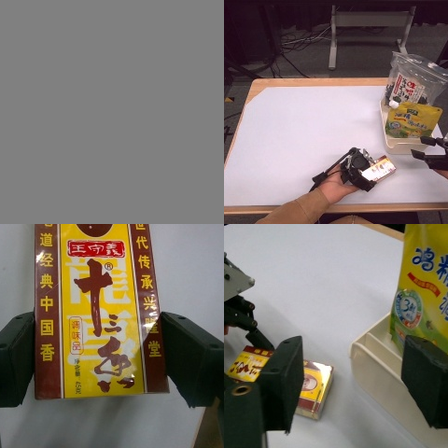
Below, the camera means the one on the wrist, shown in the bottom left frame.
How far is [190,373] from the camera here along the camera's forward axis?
3.01 inches

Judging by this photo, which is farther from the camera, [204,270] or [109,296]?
[204,270]

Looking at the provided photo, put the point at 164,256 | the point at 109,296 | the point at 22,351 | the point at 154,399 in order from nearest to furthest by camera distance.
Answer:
the point at 22,351 < the point at 109,296 < the point at 154,399 < the point at 164,256

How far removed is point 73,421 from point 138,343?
2.11 inches

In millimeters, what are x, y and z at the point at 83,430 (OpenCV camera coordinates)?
(-15, 49, 104)

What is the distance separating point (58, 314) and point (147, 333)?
39mm

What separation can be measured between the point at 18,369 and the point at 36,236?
62mm

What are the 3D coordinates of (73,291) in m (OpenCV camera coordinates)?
(-0.017, -0.019, 0.087)

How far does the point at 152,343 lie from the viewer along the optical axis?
9.0 cm

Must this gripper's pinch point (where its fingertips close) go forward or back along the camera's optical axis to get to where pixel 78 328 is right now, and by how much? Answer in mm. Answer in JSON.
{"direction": "back", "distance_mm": 23}

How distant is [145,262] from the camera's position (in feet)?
0.319

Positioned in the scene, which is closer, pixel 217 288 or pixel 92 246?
pixel 92 246

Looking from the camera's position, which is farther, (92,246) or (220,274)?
(220,274)

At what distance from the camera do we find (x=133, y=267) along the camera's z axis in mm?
95

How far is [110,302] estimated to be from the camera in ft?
0.294

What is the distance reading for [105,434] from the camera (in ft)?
0.350

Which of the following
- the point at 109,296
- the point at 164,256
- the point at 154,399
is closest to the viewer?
the point at 109,296

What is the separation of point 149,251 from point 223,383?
65mm

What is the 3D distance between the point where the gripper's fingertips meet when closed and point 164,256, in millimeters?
75

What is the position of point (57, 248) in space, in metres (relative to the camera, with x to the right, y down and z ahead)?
(-0.025, -0.040, 0.089)

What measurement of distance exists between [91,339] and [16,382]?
0.112ft

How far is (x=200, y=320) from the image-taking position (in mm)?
139

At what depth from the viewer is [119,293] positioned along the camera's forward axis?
9.1 cm

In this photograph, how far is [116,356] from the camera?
0.280 feet

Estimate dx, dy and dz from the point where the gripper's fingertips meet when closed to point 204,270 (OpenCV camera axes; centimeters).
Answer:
(7.3, -4.0, 4.2)

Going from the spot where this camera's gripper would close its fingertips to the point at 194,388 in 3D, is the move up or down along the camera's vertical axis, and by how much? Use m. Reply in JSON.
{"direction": "down", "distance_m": 0.023}
